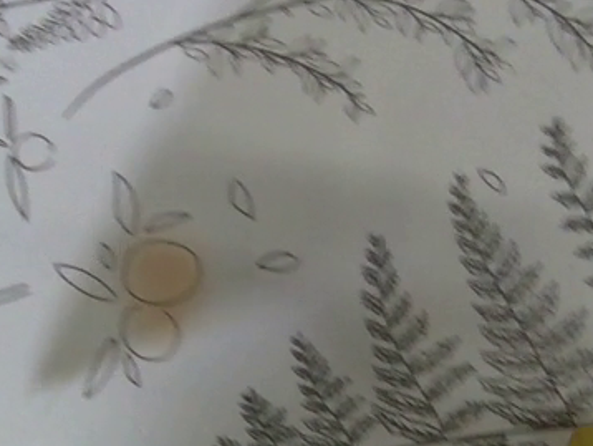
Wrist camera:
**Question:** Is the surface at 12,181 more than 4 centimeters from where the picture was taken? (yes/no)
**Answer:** Yes

